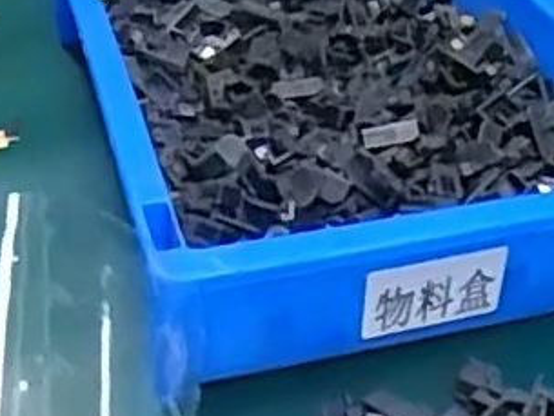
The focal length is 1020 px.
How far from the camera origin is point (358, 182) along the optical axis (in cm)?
36.2

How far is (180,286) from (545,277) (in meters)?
0.135

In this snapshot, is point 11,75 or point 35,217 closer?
point 35,217

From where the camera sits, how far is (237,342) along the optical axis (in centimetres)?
32.1

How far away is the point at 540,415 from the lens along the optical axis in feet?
1.058

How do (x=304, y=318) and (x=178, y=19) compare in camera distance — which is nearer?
(x=304, y=318)

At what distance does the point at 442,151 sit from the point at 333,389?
3.95 inches

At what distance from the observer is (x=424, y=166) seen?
37.8 cm

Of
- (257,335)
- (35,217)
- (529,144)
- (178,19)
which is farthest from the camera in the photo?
(178,19)

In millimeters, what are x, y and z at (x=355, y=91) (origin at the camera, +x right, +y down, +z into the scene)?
(33, -49, 426)

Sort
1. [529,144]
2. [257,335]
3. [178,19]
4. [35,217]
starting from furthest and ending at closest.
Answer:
[178,19] > [529,144] > [257,335] > [35,217]

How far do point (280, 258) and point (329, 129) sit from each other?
0.108 metres

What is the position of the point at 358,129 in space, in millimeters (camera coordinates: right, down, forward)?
(31, -30, 390)

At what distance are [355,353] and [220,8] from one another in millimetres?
202

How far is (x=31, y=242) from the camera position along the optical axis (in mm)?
210

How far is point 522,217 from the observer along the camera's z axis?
31.9 cm

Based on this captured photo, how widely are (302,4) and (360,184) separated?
0.552 feet

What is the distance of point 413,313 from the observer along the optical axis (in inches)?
13.57

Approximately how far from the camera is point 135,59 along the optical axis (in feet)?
1.420

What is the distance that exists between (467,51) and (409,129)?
0.267ft

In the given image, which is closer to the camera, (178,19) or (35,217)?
(35,217)

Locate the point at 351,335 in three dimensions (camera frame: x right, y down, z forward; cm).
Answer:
(2.5, 4.2, 34.2)

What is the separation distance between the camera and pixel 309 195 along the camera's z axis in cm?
35.6
